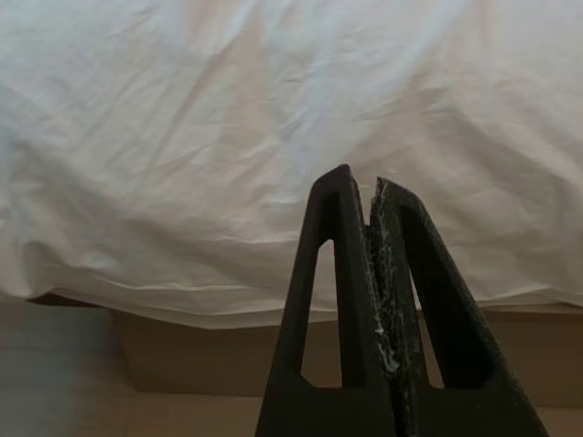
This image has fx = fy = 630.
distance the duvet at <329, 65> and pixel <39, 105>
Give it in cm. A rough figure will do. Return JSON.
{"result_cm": 21}

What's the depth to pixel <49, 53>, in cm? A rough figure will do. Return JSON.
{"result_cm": 47}

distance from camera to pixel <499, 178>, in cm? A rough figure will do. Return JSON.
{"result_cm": 46}

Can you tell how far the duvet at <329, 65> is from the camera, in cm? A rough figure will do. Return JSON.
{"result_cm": 46}

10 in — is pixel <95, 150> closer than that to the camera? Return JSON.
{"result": false}

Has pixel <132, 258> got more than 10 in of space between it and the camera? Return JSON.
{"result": true}

